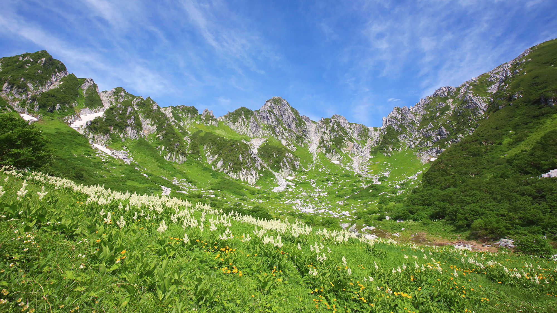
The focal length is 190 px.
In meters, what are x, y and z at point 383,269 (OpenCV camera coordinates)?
(4.11, 4.43, 7.55)

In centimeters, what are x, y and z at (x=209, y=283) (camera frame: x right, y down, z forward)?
(-158, 292, 445)

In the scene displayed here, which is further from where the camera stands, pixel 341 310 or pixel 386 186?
pixel 386 186

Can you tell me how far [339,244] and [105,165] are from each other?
222 feet

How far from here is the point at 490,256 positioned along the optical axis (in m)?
15.8

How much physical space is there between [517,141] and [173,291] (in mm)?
72809

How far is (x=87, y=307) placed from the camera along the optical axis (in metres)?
2.65

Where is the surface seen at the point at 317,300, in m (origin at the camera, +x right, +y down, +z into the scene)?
(1.05, 3.89, 5.21)

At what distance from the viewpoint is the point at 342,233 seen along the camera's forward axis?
1230 cm

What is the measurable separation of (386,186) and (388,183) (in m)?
4.62

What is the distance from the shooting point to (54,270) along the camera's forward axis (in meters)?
3.11

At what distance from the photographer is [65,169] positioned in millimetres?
35750

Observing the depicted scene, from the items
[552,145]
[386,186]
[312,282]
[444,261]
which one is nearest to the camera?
[312,282]

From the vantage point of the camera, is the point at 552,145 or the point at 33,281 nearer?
the point at 33,281

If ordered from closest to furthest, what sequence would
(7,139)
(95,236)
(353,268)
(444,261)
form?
1. (95,236)
2. (353,268)
3. (444,261)
4. (7,139)

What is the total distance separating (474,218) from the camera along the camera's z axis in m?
26.4

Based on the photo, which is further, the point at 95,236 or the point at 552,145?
the point at 552,145

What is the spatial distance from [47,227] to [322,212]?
161ft

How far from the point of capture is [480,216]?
86.3 ft

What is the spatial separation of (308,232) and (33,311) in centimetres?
988

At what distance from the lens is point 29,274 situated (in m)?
2.85

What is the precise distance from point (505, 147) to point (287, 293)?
2661 inches

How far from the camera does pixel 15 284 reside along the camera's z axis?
99.3 inches
